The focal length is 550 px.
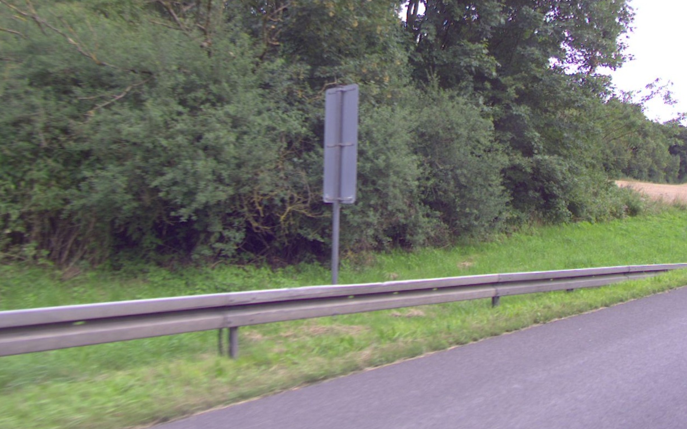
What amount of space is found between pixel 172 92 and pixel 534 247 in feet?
31.2

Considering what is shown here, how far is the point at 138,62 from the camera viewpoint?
788 centimetres

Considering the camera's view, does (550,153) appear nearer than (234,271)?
No

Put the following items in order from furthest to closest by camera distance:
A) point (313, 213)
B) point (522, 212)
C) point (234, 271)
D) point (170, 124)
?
point (522, 212), point (313, 213), point (234, 271), point (170, 124)

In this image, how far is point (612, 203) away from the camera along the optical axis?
20.8 metres

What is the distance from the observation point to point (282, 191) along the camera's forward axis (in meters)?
9.25

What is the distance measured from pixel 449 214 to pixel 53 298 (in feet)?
30.0

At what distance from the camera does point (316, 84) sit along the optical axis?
37.0 ft

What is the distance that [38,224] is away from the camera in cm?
889

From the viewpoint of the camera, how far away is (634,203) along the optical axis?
22409mm

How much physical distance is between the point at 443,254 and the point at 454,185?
1772 millimetres

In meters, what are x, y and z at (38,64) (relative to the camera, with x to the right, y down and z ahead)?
(-4.59, -2.17, 8.28)

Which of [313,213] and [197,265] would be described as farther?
[313,213]

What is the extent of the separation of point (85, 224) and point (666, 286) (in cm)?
939

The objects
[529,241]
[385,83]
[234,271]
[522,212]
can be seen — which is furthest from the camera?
[522,212]

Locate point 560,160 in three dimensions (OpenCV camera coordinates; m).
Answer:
(6.04, -1.46, 15.19)

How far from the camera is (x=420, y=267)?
1108 cm

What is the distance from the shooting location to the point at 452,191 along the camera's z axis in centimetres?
1277

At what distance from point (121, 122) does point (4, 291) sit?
2740mm

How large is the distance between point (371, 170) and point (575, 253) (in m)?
5.95

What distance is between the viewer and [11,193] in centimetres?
837

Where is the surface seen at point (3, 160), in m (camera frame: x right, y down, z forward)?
(-5.12, -0.80, 8.32)

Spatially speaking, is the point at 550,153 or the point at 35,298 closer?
the point at 35,298
